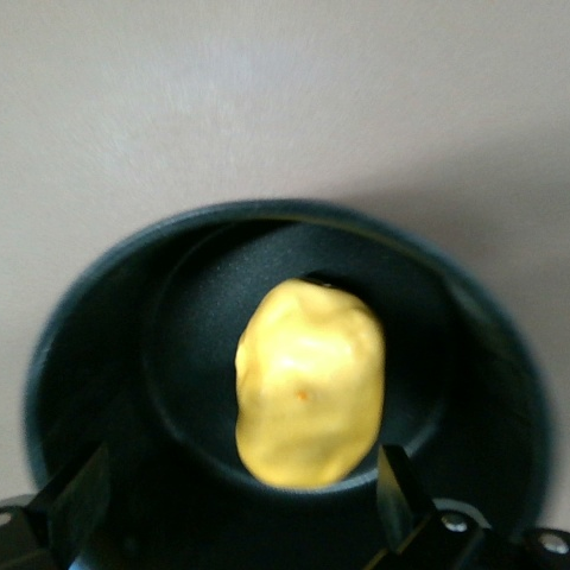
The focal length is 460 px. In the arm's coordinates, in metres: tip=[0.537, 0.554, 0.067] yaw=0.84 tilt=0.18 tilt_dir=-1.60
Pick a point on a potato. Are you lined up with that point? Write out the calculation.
Potato: at (310, 382)
Going straight down, the gripper lands at: (259, 416)
Gap right in the image ≈ 0.021 m
Gap up in the image ≈ 0.017 m
Image right, in the arm's axes = (cos(yaw), sin(yaw)) = (cos(0.84), sin(0.84)) = (0.667, 0.745)
Image up, in the arm's axes = (-sin(yaw), cos(yaw)) = (-0.745, 0.667)
Move = gap right × image right + gap up × image up = 0.021 × (0.667, 0.745) + 0.017 × (-0.745, 0.667) = (0.001, 0.027) m
Target = tip + move = (0.537, 0.554) + (0.001, 0.027) = (0.538, 0.581) m
Distance to move = √(0.001² + 0.027²) = 0.027 m
Lined up (within 0.02 m)? 0.027 ≥ 0.02, so no
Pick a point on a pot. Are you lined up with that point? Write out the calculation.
Pot: at (191, 344)
Going straight down, the gripper lands at: (259, 416)
Gap right in the image ≈ -0.040 m
Gap up in the image ≈ 0.016 m
Image right, in the arm's axes = (cos(yaw), sin(yaw)) = (cos(0.84), sin(0.84)) = (0.667, 0.745)
Image up, in the arm's axes = (-sin(yaw), cos(yaw)) = (-0.745, 0.667)
Move = gap right × image right + gap up × image up = -0.040 × (0.667, 0.745) + 0.016 × (-0.745, 0.667) = (-0.039, -0.019) m
Target = tip + move = (0.537, 0.554) + (-0.039, -0.019) = (0.498, 0.535) m
Distance to move = √((-0.039)² + (-0.019)²) = 0.043 m
Lined up (within 0.02 m)? 0.043 ≥ 0.02, so no
